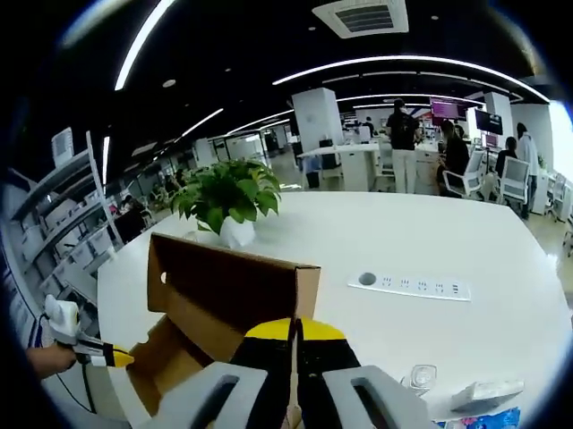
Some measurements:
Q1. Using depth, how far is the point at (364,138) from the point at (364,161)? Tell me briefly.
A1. roughly 2.29 metres

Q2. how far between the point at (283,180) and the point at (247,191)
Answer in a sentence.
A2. It's about 4.39 metres.

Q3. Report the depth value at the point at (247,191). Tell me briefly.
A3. Looks like 0.52 metres.

